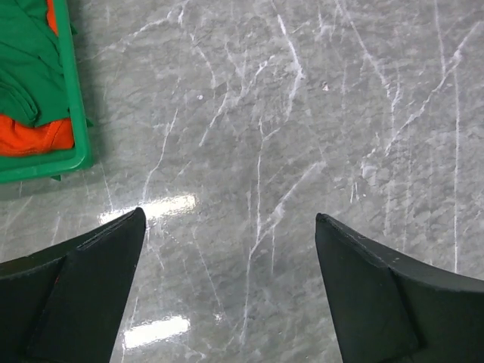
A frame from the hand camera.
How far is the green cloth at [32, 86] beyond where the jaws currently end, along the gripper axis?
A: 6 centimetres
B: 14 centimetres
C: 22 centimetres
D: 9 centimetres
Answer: C
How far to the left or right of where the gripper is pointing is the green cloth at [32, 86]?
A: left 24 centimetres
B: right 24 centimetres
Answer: A
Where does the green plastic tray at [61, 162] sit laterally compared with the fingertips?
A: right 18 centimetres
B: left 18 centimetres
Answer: B
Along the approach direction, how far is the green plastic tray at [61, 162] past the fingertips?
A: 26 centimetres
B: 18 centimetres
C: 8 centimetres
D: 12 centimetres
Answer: D
